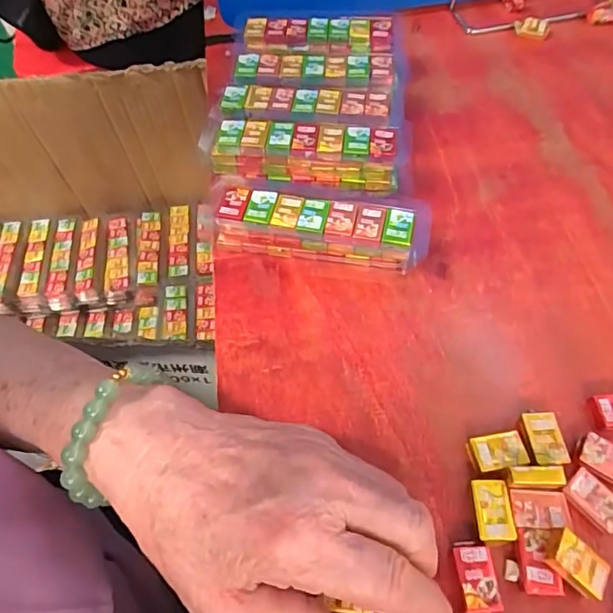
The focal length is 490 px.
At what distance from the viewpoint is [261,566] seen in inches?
7.03

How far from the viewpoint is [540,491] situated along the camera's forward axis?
0.781 ft

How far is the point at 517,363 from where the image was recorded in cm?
28.0

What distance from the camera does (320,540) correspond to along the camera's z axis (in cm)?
17.8

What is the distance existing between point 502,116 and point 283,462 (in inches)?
13.44

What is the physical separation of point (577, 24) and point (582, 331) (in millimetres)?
348

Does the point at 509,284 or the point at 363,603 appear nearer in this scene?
the point at 363,603

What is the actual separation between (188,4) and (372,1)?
1.237 feet

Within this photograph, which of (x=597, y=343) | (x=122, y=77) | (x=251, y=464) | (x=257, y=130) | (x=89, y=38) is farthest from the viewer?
(x=89, y=38)

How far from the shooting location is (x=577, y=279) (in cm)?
31.0

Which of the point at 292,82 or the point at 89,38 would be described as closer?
the point at 292,82

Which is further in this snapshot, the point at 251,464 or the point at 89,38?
the point at 89,38

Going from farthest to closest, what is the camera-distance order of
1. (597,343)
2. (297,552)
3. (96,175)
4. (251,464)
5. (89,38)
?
(89,38)
(96,175)
(597,343)
(251,464)
(297,552)

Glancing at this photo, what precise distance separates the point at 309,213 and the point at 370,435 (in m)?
0.132

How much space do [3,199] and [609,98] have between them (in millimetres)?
731

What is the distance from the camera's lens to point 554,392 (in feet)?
0.888

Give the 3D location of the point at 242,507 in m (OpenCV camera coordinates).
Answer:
(-0.023, 0.073, 0.185)

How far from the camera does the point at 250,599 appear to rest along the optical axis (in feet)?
0.639

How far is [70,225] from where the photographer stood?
708 mm

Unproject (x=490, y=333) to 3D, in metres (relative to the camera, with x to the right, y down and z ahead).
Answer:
(0.107, 0.015, 0.290)

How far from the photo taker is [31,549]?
0.231 metres

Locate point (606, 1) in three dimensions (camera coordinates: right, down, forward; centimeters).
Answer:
(29.2, -29.7, 46.4)

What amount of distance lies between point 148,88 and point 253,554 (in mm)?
527
